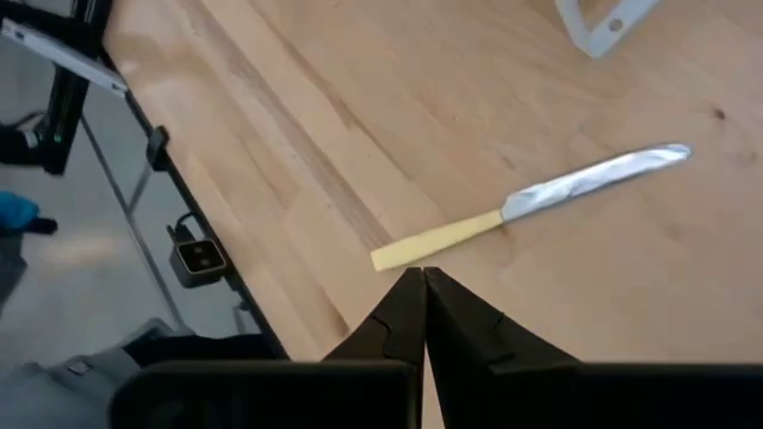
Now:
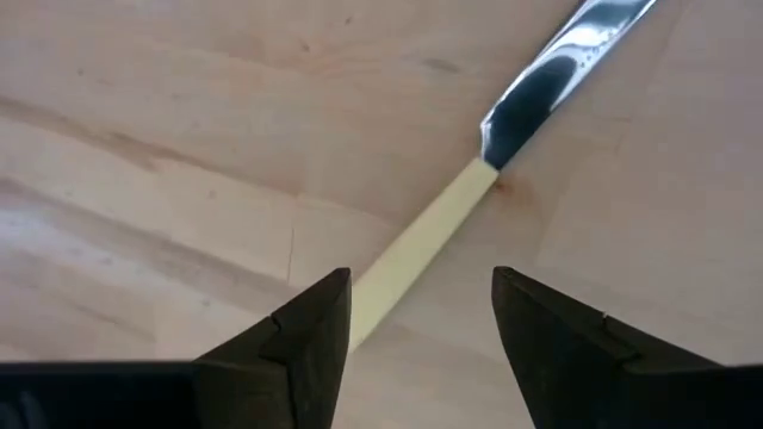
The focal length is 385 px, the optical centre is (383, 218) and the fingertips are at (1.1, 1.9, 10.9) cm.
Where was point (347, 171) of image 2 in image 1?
[439, 182]
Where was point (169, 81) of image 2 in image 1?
[384, 95]
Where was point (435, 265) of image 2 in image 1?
[452, 249]
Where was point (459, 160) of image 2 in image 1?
[490, 207]
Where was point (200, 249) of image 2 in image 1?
[345, 178]
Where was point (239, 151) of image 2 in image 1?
[395, 145]
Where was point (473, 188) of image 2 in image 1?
[488, 222]
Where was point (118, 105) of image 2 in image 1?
[352, 89]
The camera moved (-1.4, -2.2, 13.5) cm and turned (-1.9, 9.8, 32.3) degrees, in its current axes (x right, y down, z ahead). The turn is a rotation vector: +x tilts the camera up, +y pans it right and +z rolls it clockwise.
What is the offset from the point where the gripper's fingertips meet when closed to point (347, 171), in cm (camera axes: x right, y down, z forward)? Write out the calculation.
Same point in image 1: (439, 182)
Lens distortion: small
With the camera's turn undone = (439, 182) rotated by (1.9, -9.8, -32.3) degrees = (345, 164)
Parallax in y = 164 − 171 = -7 px, too small to triangulate
Depth by eye ≈ 14.8 cm
Right of the camera = (x − centre x) × depth / focal length = (347 − 383) × 14.8 / 385 = -1.4 cm
Down from the camera = (y − centre y) × depth / focal length = (171 − 218) × 14.8 / 385 = -1.8 cm
From the fingertips = (right, down, depth) − fingertips = (-1.4, -1.8, 14.8) − (1.1, 1.9, 10.9) = (-2.5, -3.7, 3.9) cm
Is that point where the fingertips would close? no
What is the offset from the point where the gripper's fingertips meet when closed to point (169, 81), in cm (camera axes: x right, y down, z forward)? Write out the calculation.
Same point in image 1: (384, 95)
Lens distortion: small
With the camera's turn undone = (384, 95) rotated by (1.9, -9.8, -32.3) degrees = (248, 115)
Parallax in x = 248 − 169 = 79 px
Pixels from centre = 248 − 383 = -135 px
Depth = (focal length × move right − pixels from centre × move ahead) / parallax = (385 × (-1.4) − (-135) × 13.5) / 79 = (-539 − (-1822.5)) / 79 = 1283.5 / 79 = 16.2 cm
Right of the camera = (x − centre x) × depth / focal length = (169 − 383) × 16.2 / 385 = -9.0 cm
Down from the camera = (y − centre y) × depth / focal length = (81 − 218) × 16.2 / 385 = -5.8 cm
From the fingertips = (right, down, depth) − fingertips = (-9.0, -5.8, 16.2) − (1.1, 1.9, 10.9) = (-10.1, -7.7, 5.3) cm
Is that point where the fingertips would close? no
